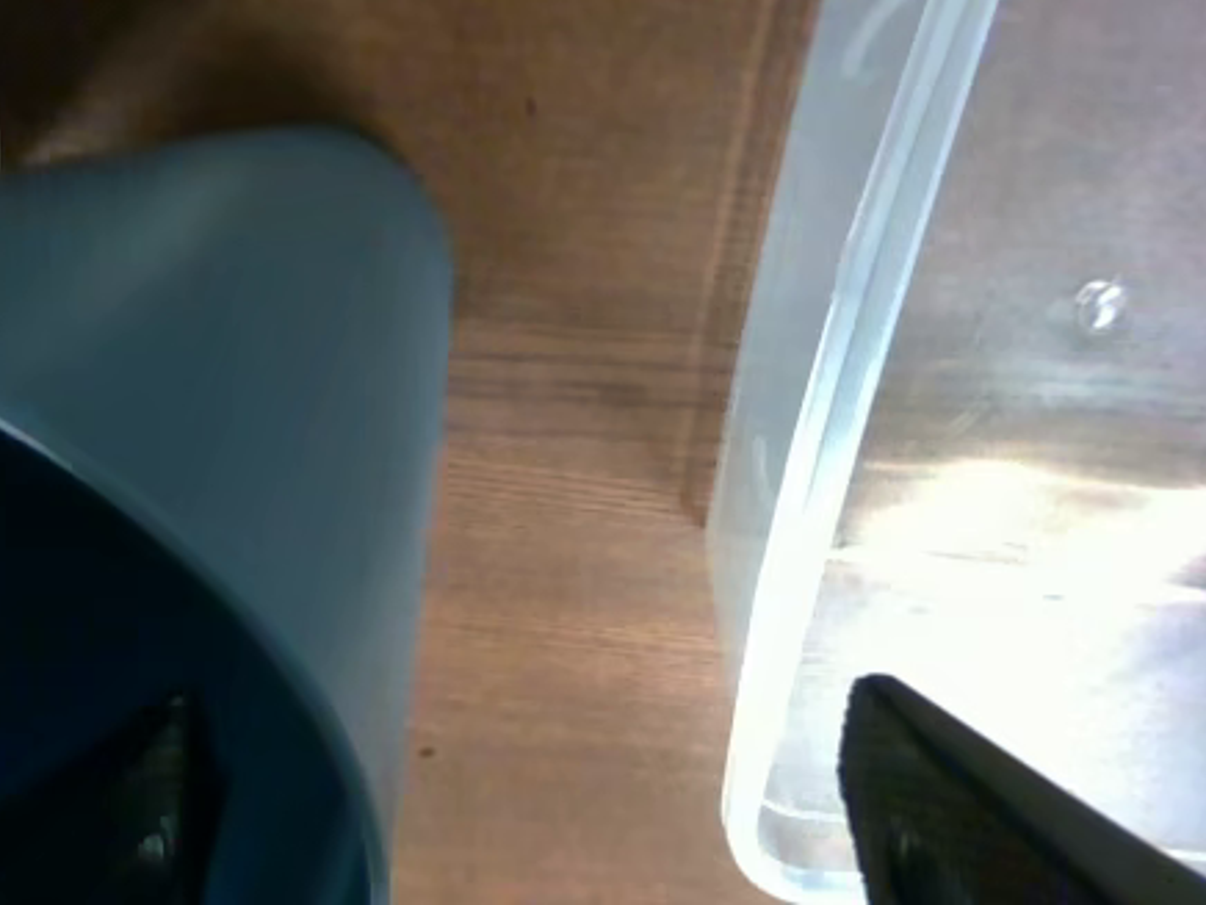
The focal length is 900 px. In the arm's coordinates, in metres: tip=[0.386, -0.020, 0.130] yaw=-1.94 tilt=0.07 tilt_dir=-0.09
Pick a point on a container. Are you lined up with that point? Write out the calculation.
Container: at (1069, 491)
Where the gripper would land: (546, 333)
Offset right in the picture ≈ 0.140 m
Offset up in the picture ≈ -0.041 m
Picture right, in the arm's axes = (cos(yaw), sin(yaw)) = (cos(-1.94), sin(-1.94)) = (-0.361, -0.933)
Picture up, in the arm's axes = (-sin(yaw), cos(yaw)) = (0.933, -0.361)
Move = offset right × picture right + offset up × picture up = 0.140 × (-0.361, -0.933) + (-0.041) × (0.933, -0.361) = (-0.089, -0.116) m
Goal = tip + move = (0.386, -0.020) + (-0.089, -0.116) = (0.297, -0.136) m
Length of the move = √((-0.089)² + (-0.116)²) = 0.146 m
Lined up (within 0.02 m)? 0.146 ≥ 0.02, so no
